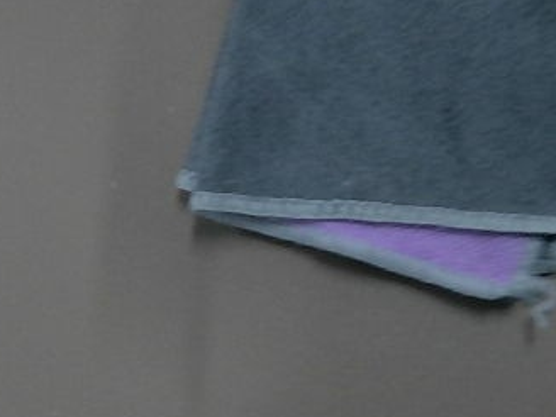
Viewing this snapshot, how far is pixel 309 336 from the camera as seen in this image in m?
0.245

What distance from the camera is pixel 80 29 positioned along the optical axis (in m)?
0.281

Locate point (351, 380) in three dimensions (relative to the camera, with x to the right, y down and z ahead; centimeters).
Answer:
(2.3, 5.3, 23.9)

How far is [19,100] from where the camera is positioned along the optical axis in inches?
11.09

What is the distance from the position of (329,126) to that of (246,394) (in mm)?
88

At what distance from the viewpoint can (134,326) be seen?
258 millimetres

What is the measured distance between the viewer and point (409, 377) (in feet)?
0.773

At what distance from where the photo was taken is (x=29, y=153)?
0.277 metres

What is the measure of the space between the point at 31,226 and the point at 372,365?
0.126 m

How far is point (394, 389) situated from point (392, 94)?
0.090 meters

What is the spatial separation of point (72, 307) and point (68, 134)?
0.060 meters

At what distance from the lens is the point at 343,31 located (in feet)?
0.807

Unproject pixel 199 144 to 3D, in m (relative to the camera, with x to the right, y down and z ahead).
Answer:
(-0.025, -0.020, 0.253)

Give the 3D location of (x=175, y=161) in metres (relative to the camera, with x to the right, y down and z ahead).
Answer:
(-0.034, -0.015, 0.265)

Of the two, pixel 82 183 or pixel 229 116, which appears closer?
pixel 229 116

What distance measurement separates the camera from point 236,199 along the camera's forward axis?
243 mm

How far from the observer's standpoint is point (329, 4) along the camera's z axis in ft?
0.815

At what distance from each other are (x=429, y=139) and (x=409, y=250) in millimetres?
33

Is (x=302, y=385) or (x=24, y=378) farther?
(x=24, y=378)

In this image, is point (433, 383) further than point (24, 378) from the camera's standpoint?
No

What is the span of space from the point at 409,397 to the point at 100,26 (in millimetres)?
163
